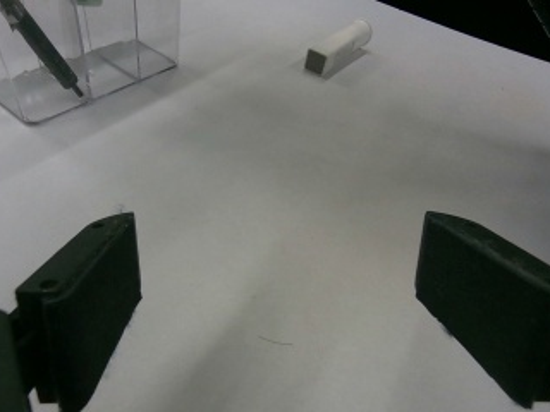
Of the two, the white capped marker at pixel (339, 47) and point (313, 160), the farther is the white capped marker at pixel (339, 47).
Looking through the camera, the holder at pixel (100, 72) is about 0.233 metres away.
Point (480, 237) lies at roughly 0.085 metres from the camera.
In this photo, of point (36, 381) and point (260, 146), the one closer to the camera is point (36, 381).
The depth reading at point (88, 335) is 0.068 metres.
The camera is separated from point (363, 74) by 0.342 metres.
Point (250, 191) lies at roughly 0.214 metres from the camera.
